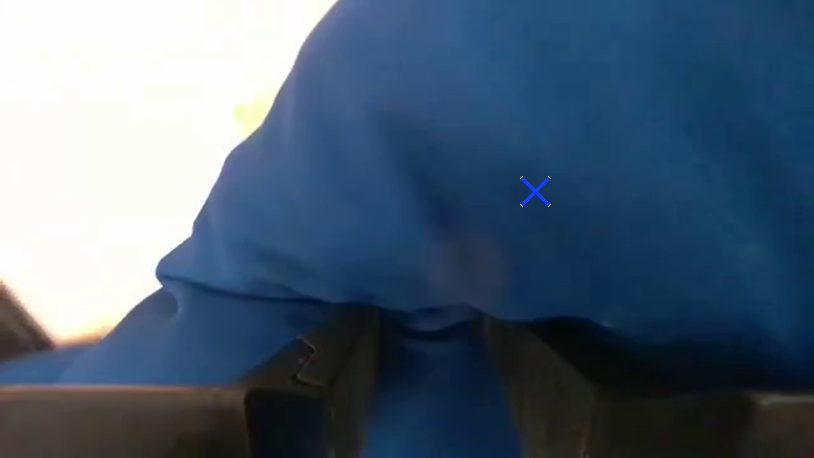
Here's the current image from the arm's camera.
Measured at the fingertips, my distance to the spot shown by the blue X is 46 millimetres.
